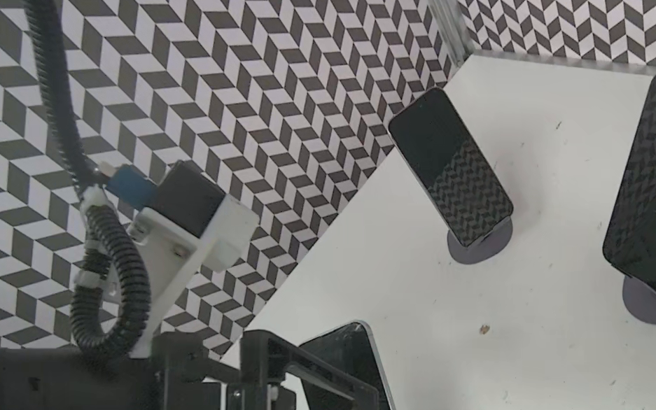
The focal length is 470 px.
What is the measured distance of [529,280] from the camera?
0.461 metres

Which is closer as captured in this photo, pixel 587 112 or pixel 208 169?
pixel 587 112

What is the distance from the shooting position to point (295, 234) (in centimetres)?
76.8

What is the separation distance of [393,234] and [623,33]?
0.373m

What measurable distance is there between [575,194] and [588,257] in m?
0.088

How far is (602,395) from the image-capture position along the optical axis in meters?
0.343

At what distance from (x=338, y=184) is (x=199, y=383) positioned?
59.4cm

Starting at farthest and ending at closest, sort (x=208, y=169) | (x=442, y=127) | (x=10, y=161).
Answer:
1. (x=208, y=169)
2. (x=10, y=161)
3. (x=442, y=127)

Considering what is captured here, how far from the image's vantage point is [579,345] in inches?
15.10

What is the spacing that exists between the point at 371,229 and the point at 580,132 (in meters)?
0.298

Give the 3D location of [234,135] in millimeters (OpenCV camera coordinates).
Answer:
(-109, -77, 695)

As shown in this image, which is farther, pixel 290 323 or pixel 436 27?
pixel 436 27

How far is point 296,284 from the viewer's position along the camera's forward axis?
27.08 inches

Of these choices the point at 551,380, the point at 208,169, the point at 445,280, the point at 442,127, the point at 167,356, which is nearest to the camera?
the point at 167,356

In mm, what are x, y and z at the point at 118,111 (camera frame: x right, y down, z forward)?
(-218, -86, 631)

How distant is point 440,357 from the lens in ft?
1.533

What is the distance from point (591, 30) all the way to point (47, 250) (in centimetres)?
69.6

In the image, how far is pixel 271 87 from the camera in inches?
27.62

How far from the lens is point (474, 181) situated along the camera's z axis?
490 mm

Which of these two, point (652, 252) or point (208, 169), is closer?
point (652, 252)

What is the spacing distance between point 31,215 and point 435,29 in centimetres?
59.4

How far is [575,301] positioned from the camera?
415 mm

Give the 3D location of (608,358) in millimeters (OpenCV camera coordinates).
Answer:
(248, 125, 360)
